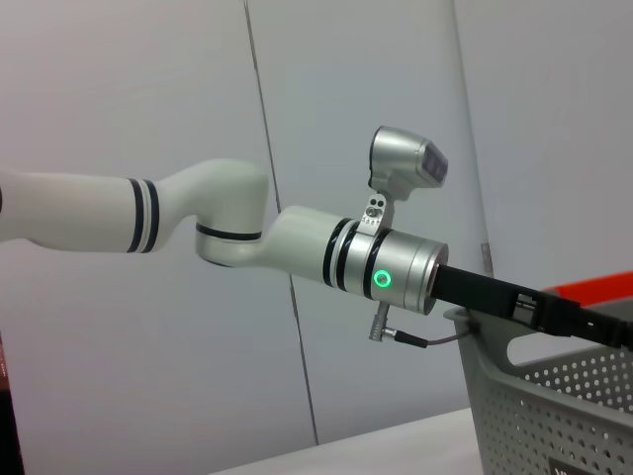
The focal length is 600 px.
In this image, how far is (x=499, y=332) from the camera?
0.55m

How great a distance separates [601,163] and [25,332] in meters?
0.78

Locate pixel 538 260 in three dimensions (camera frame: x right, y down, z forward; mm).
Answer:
(291, 28, 812)

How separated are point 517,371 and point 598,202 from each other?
0.854 feet

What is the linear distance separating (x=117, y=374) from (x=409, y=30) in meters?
0.66

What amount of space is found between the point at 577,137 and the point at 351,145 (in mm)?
308

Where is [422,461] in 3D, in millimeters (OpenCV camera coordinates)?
(116, 257, 699)

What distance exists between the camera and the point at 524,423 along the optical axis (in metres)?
0.43

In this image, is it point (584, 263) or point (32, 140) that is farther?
point (32, 140)

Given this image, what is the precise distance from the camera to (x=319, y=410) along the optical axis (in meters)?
0.89

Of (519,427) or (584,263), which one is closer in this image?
(519,427)

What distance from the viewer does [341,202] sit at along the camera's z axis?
0.89 m

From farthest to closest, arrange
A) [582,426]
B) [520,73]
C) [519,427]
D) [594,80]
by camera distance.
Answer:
[520,73], [594,80], [519,427], [582,426]

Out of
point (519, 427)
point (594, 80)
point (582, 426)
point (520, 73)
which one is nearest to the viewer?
point (582, 426)

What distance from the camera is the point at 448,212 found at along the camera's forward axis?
901 millimetres

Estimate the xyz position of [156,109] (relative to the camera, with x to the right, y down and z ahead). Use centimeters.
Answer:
(-23.6, -18.6, 85.7)

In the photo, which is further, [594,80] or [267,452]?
[267,452]

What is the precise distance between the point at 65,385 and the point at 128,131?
37.0cm

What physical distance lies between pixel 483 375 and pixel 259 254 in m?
0.21

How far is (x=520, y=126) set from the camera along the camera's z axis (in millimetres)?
807

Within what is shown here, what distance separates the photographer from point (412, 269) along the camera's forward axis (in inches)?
18.49

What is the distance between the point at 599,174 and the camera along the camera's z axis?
0.69 m

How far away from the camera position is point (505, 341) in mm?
550
